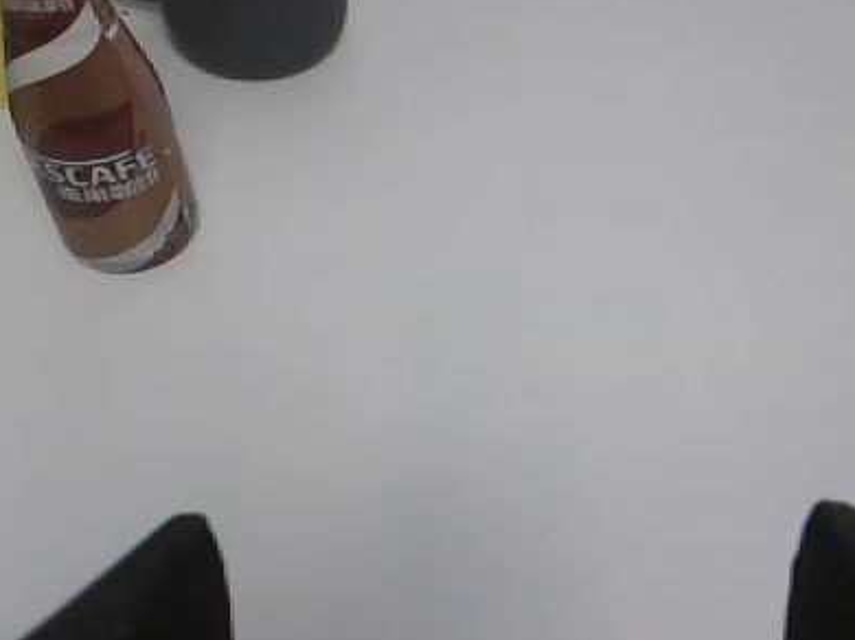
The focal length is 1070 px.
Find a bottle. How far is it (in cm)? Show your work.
Pixel: (90, 112)
Opposite edges: (10, 92), (141, 48)
Size in the image = sqrt((141 - 10)^2 + (92 - 48)^2) = 138 px
Real size ≈ 4.7 cm
Distance from the camera = focal length * real size / size in the image = 1070 * 4.7 / 138 = 36.4 cm
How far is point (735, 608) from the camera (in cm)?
36.3
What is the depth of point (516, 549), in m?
0.373
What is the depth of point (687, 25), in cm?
55.4
